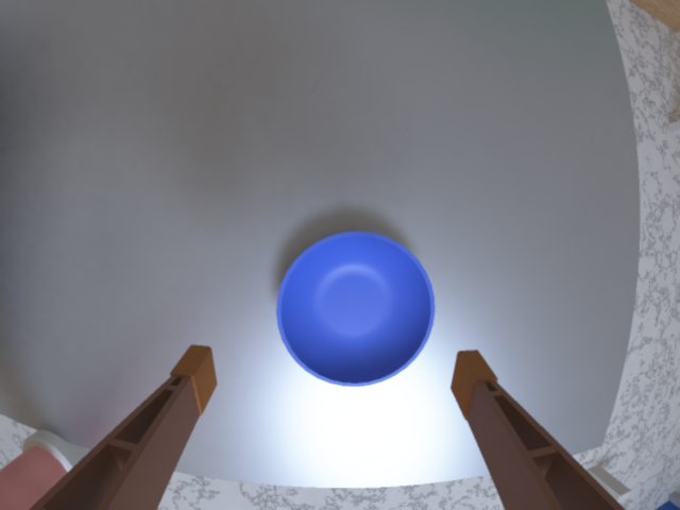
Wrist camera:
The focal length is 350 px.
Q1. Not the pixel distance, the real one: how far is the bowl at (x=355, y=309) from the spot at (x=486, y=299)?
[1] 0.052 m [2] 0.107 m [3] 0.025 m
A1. [2] 0.107 m

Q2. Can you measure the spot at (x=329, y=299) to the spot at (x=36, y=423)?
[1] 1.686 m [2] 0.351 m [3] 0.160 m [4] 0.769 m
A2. [2] 0.351 m

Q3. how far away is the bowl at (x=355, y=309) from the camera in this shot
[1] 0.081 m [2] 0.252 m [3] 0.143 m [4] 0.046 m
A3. [2] 0.252 m

